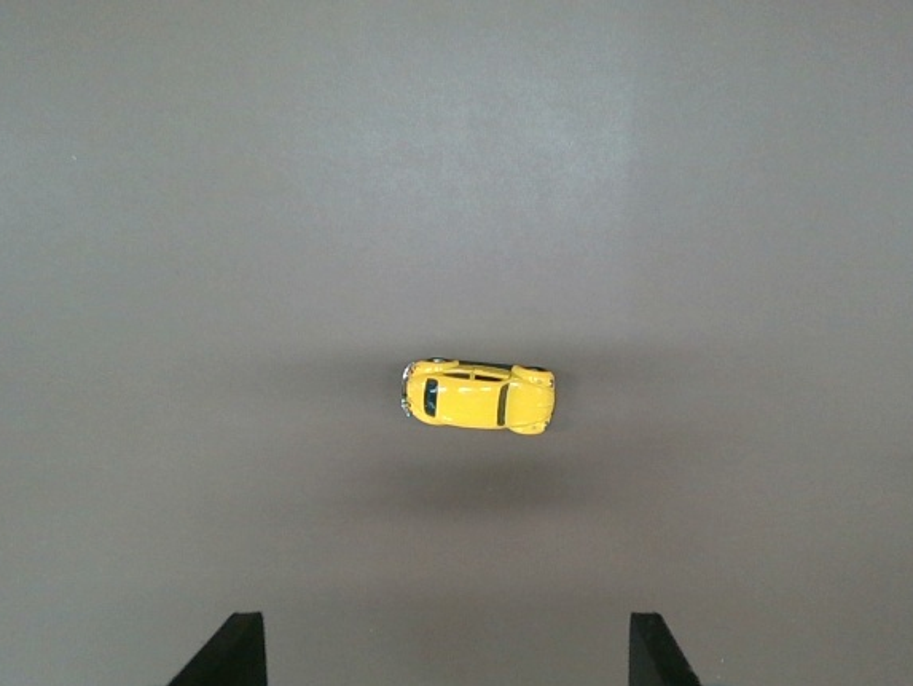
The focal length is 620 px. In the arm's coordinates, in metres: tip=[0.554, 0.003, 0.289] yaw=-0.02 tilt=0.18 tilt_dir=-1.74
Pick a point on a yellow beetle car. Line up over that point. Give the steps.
Yellow beetle car: pixel (446, 391)
Going straight down, the gripper lands at: (484, 380)
Gap right in the picture ~ -0.026 m
Gap up in the picture ~ -0.007 m
Picture right, in the arm's axes = (cos(yaw), sin(yaw)) = (cos(-0.02), sin(-0.02)) = (1.000, -0.020)
Picture up, in the arm's axes = (-sin(yaw), cos(yaw)) = (0.020, 1.000)
Move = gap right * picture right + gap up * picture up = -0.026 * (1.000, -0.020) + (-0.007) * (0.020, 1.000) = (-0.026, -0.006) m
Goal = tip + move = (0.554, 0.003) + (-0.026, -0.006) = (0.528, -0.003) m
Distance to move = sqrt((-0.026)**2 + (-0.006)**2) = 0.027 m
Lined up before the move (within 0.02 m)? 0.027 >= 0.02, so no
